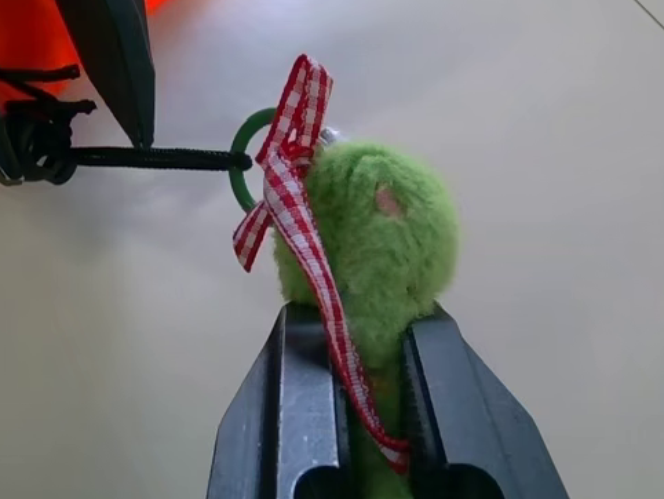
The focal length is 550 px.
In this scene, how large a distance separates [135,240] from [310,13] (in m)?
0.12

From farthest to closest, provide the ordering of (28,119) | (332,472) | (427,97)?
1. (427,97)
2. (28,119)
3. (332,472)

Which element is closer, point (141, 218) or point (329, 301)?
point (329, 301)

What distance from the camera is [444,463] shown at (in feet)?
0.19

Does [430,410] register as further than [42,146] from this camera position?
No

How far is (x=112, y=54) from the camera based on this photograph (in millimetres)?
130

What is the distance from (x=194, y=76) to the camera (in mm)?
188

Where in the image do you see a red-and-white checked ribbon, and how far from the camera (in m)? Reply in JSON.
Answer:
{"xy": [296, 166], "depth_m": 0.084}

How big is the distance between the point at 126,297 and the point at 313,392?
0.316 ft

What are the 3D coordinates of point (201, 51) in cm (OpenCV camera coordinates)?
(-4.6, -7.0, 19.5)

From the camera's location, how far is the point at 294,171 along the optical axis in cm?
8.3

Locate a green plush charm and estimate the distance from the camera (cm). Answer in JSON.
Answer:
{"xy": [379, 254], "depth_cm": 7.6}

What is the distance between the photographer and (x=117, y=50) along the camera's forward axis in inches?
5.05

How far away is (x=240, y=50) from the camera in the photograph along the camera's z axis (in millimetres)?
201

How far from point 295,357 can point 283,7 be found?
184 mm

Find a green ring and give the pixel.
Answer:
(239, 189)

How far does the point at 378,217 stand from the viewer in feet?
0.26

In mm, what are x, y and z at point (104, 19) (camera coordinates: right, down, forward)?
(-54, -54, 128)

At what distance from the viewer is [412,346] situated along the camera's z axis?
0.244 feet

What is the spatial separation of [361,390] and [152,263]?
9.9 centimetres
